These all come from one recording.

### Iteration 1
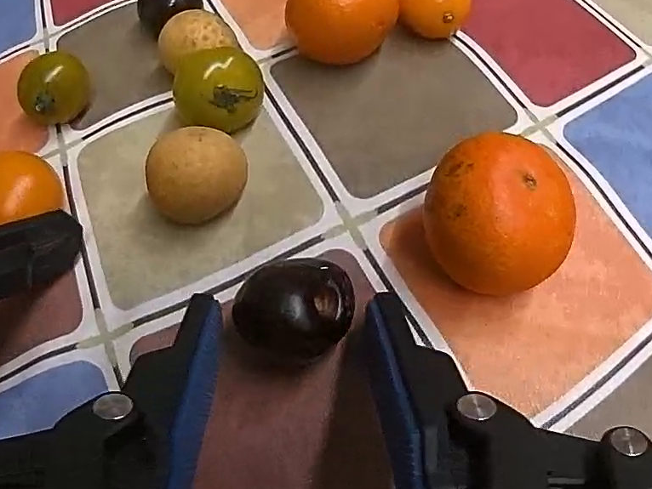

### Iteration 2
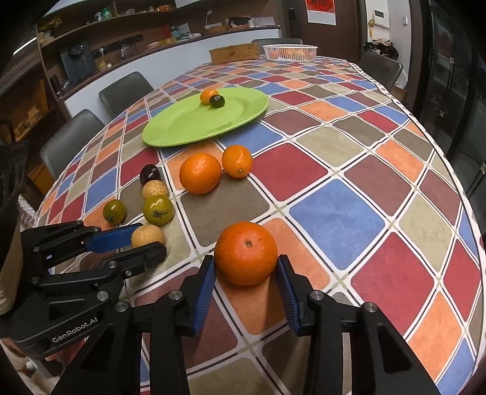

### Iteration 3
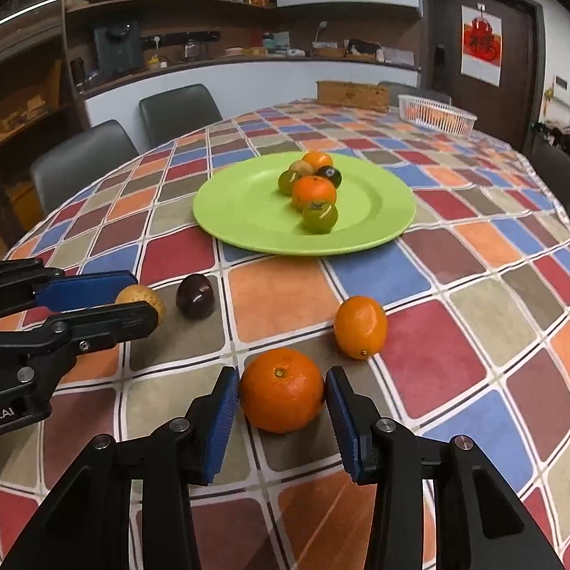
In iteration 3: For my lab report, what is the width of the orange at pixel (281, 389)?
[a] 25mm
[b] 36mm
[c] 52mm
b
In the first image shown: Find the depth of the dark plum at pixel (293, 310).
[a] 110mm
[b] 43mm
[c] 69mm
a
